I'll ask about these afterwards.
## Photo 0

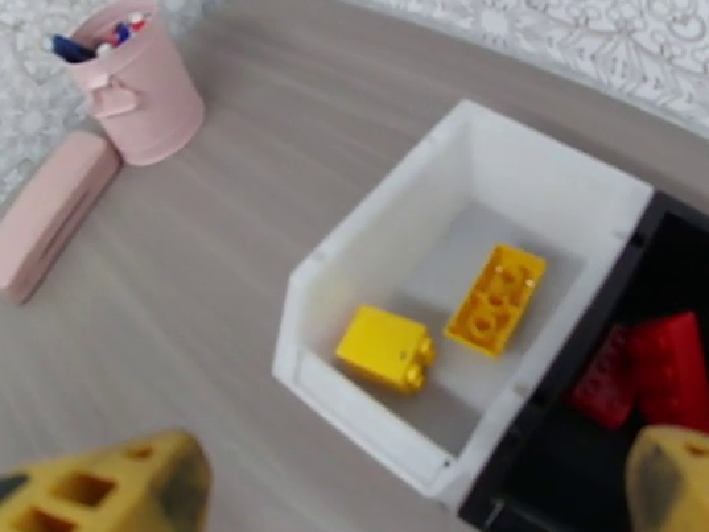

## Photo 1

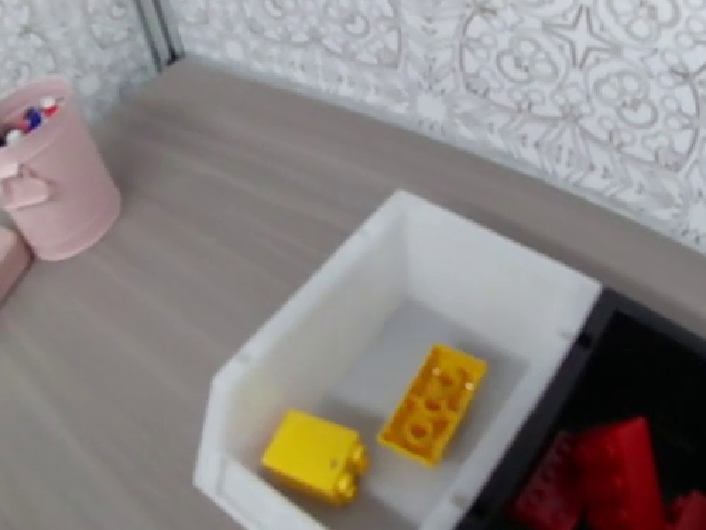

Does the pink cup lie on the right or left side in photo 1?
left
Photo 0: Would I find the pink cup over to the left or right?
left
